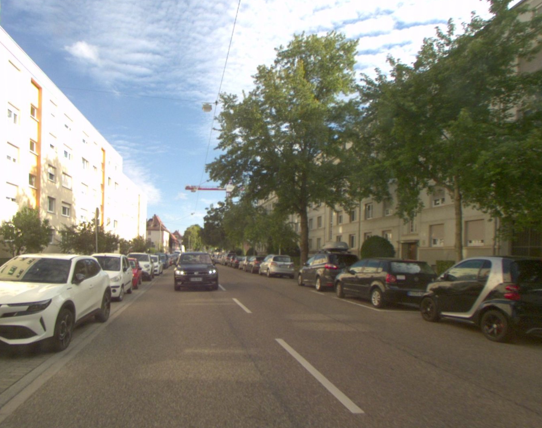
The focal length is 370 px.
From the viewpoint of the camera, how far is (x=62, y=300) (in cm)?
521

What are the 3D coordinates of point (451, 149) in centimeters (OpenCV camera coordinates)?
(573, -203, 1448)

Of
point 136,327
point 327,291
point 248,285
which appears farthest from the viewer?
point 248,285

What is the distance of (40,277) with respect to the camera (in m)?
6.43

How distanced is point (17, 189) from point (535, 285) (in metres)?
27.7

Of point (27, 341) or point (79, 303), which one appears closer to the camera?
point (27, 341)

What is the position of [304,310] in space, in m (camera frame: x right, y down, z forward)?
(0.82, 2.66, 10.26)

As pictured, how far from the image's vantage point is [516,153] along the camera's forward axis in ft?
42.9

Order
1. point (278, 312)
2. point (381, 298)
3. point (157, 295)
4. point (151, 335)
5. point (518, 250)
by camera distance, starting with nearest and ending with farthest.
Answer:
point (151, 335)
point (278, 312)
point (381, 298)
point (157, 295)
point (518, 250)

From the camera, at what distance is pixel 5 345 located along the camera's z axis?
4251 millimetres

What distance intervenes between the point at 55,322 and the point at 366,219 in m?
39.1

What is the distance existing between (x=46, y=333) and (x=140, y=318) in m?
4.36

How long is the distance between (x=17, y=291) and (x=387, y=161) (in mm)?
14666

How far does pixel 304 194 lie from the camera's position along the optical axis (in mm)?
34448

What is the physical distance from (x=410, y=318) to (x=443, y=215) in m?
22.2

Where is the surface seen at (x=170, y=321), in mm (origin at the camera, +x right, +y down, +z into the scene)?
(-2467, 2620, 8464)

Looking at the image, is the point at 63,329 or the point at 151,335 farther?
the point at 151,335

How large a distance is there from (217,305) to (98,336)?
4727 millimetres

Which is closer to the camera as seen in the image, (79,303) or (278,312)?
(79,303)

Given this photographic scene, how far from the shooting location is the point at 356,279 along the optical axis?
40.2 feet

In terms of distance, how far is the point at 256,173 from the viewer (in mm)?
31894

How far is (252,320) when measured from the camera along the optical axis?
856 centimetres

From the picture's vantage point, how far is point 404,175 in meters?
17.5
